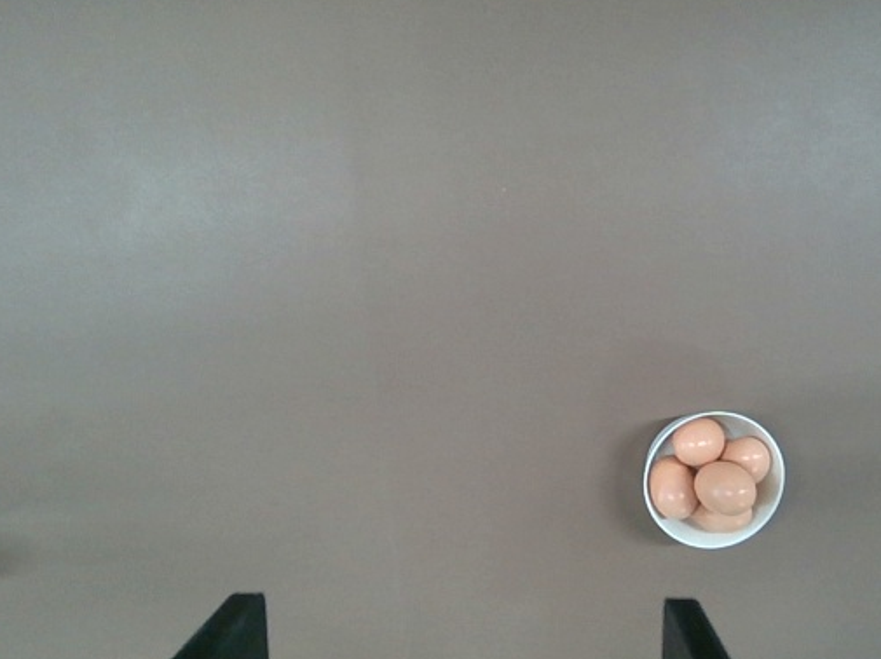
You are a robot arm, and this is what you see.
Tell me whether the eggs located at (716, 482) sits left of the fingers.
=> No
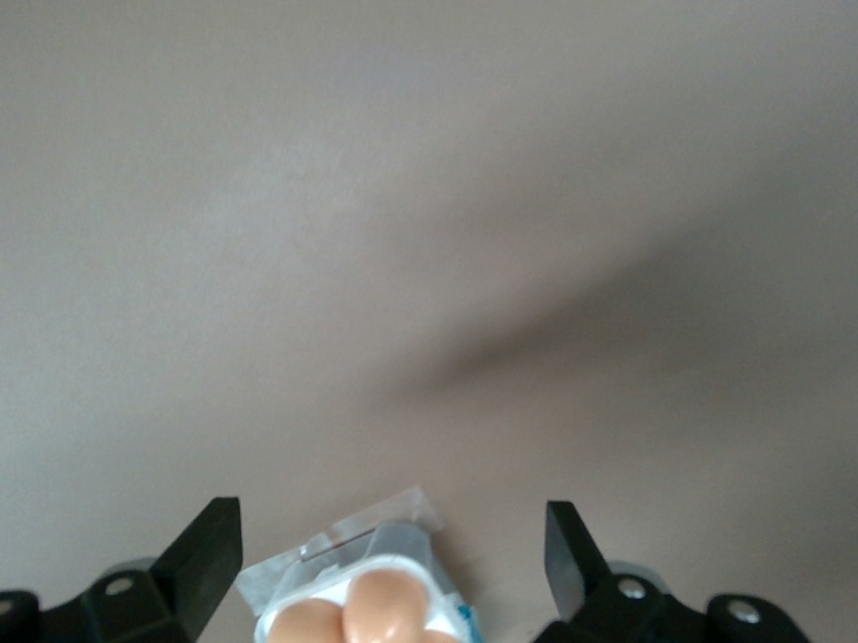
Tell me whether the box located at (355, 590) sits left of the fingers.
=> Yes
